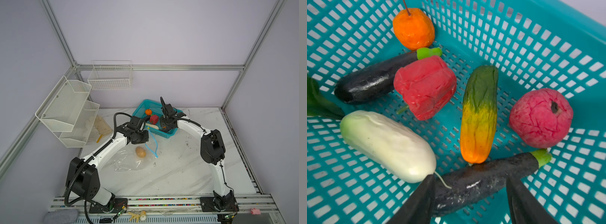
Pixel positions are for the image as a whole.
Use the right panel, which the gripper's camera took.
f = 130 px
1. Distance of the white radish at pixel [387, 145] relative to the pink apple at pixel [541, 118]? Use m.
About 0.172 m.
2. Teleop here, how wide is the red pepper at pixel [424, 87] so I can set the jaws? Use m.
roughly 0.066 m
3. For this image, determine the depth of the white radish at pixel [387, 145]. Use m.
The depth is 0.143 m.
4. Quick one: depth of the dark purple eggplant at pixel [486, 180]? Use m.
About 0.148 m.
